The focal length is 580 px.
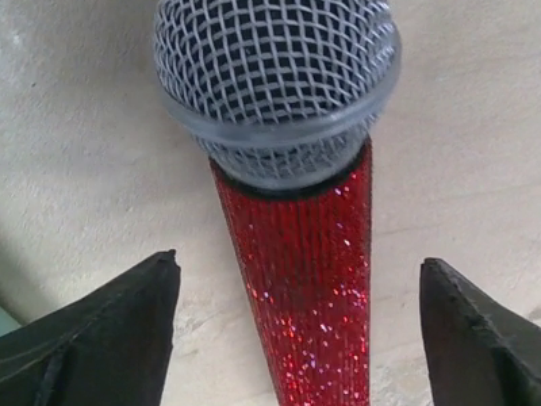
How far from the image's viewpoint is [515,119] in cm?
18.9

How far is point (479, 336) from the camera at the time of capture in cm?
8.9

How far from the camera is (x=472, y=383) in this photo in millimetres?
93

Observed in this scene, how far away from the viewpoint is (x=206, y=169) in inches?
6.86

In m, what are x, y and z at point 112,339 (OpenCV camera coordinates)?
(-0.027, 0.023, 0.104)

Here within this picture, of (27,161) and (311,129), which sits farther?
(27,161)

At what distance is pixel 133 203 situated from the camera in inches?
6.99

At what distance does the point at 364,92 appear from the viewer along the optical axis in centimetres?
10.6

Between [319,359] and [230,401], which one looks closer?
[319,359]

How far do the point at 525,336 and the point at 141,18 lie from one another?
0.348 feet

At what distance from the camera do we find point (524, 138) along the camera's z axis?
197 millimetres

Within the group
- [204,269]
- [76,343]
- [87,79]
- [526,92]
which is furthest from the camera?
[204,269]

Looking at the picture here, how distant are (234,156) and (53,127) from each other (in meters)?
0.06

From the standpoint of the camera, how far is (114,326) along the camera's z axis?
0.343 ft

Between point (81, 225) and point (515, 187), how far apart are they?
0.15m

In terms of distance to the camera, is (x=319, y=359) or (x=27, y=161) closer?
(x=27, y=161)

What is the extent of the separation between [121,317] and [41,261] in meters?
0.09

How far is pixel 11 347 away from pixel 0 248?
9.8cm

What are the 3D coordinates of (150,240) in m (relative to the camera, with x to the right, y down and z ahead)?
(-0.037, 0.012, 0.190)

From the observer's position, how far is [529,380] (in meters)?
0.07

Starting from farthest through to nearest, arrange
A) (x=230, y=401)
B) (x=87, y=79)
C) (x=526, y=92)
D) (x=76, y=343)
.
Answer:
(x=230, y=401)
(x=526, y=92)
(x=87, y=79)
(x=76, y=343)

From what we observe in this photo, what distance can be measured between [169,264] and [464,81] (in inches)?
4.03

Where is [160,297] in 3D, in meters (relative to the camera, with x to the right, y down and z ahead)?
(-0.024, 0.020, 0.132)
